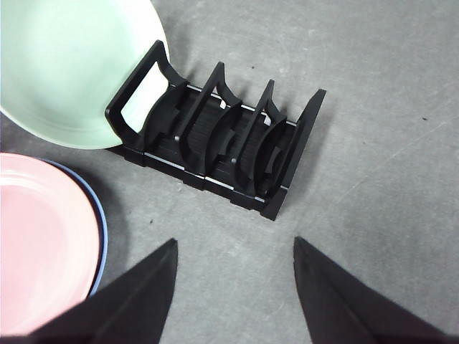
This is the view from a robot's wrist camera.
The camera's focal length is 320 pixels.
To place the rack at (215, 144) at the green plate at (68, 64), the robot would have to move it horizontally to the left in the image.
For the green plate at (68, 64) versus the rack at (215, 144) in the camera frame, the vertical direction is up.
